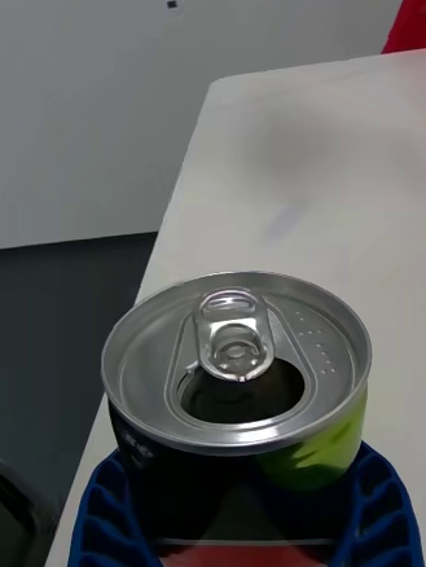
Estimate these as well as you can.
Point [250, 39] sits 1.52m from the camera.
Of point [361, 278] and point [78, 196], the camera is farther from point [78, 196].
From the look of it, point [21, 128] is 1.75m from the camera.
Measured in 3D, the distance from point [21, 128] to point [88, 337] is 0.75m.
From the viewpoint of this photo, point [298, 88] is 0.73m away.
